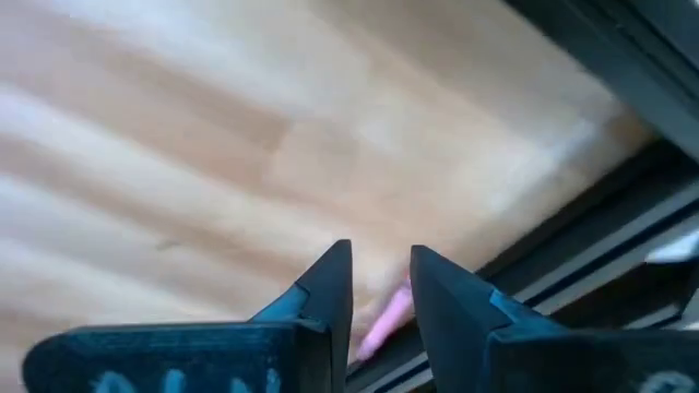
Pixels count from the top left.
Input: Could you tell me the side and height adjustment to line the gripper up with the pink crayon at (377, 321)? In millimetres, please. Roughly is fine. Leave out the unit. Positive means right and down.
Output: 0, 69
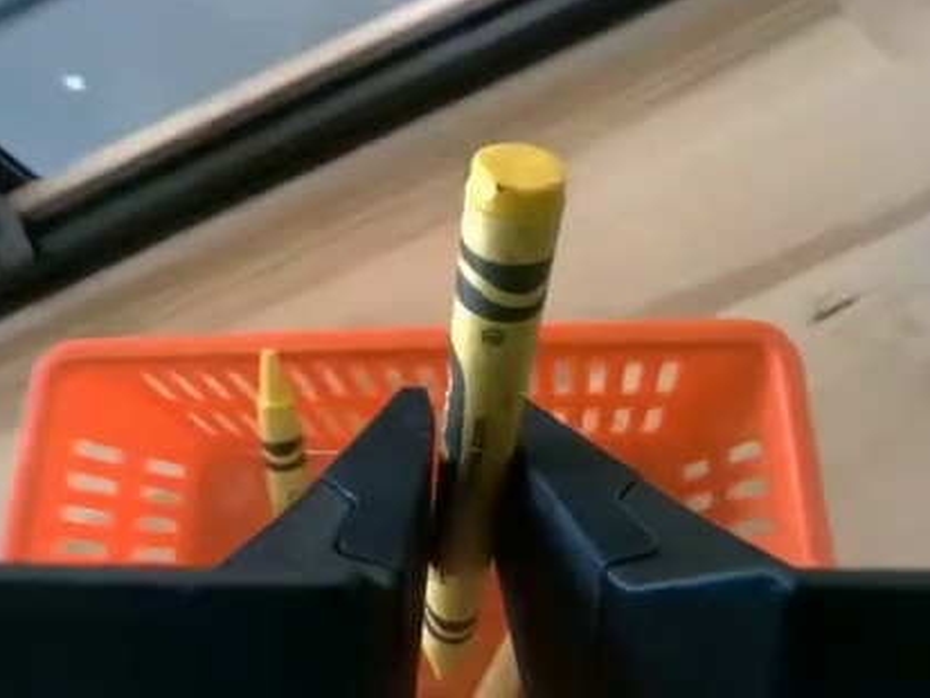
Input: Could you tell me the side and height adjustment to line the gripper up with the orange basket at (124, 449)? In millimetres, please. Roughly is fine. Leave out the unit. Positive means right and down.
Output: -74, 36
